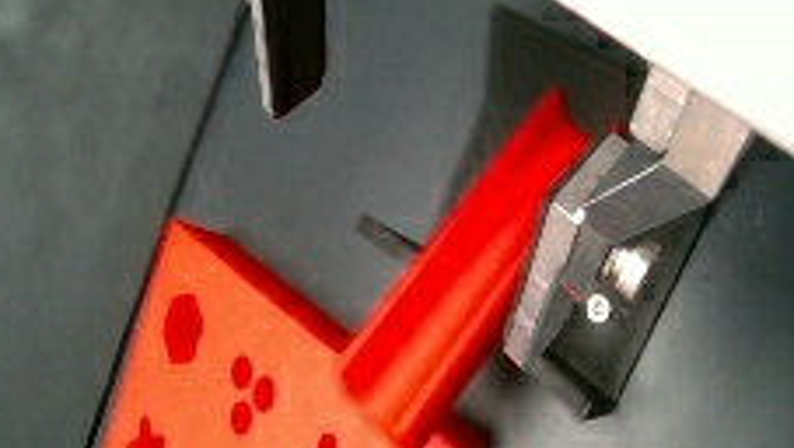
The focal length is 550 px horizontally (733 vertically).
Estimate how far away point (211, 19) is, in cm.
40.8
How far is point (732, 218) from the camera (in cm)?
24.6
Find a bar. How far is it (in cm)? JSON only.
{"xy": [459, 281], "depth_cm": 23.7}
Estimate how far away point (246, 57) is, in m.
0.413
